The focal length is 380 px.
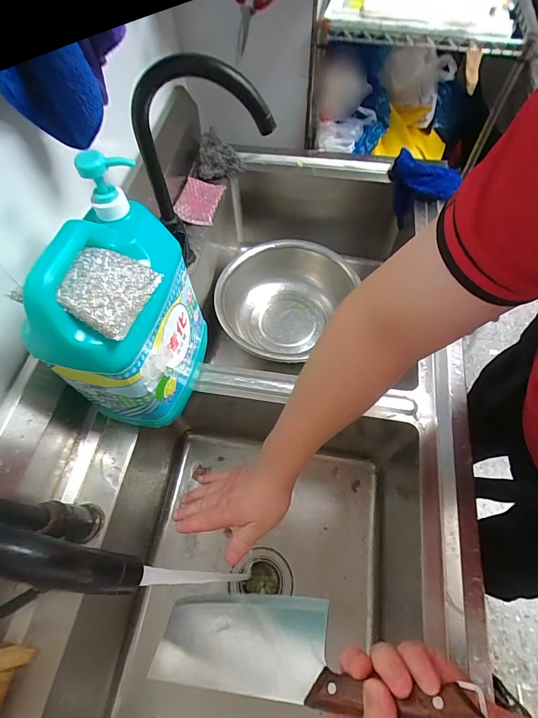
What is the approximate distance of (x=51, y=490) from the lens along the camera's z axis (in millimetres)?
509

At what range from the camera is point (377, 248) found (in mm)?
1038

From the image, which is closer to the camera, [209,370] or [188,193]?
[209,370]

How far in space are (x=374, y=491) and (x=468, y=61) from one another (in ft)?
4.42

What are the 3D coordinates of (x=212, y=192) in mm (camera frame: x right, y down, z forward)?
(-122, -362, 819)

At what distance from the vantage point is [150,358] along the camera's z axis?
0.43 m

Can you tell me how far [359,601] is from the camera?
0.67 metres

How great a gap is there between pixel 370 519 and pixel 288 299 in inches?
21.84

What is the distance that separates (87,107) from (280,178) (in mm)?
582

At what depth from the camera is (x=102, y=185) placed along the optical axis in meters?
0.39

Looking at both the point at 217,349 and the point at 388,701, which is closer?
the point at 388,701

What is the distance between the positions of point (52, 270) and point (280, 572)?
2.010ft

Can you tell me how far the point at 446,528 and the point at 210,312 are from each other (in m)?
0.64

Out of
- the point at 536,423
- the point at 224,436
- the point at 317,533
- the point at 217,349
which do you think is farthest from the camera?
the point at 217,349

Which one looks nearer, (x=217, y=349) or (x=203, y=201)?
(x=203, y=201)

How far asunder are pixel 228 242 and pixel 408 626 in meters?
0.94

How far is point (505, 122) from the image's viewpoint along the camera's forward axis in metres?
0.79

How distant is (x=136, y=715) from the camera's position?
0.59 meters

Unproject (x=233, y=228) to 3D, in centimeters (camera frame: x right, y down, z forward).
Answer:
(-9.7, -35.7, 103.3)

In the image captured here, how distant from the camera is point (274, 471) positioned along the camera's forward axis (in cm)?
44.0

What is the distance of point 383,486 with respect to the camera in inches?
29.78

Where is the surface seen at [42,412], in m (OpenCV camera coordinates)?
(-0.311, 0.073, 0.517)

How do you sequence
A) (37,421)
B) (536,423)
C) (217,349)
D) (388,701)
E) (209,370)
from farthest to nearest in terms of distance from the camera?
(217,349) → (209,370) → (37,421) → (536,423) → (388,701)
